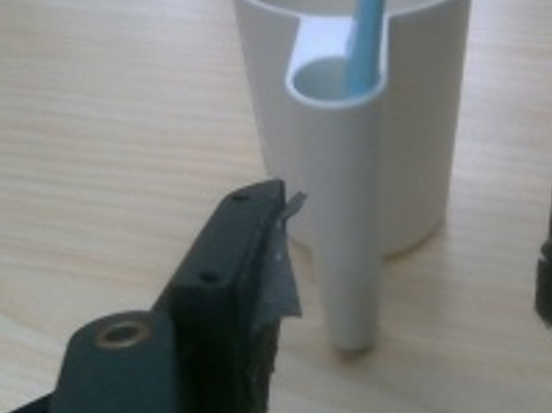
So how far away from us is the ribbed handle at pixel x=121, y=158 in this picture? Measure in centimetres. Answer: The camera can't see the ribbed handle from here.
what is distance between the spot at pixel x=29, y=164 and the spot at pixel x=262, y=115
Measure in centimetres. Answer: approximately 14.6 cm
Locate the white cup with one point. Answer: x=406, y=73
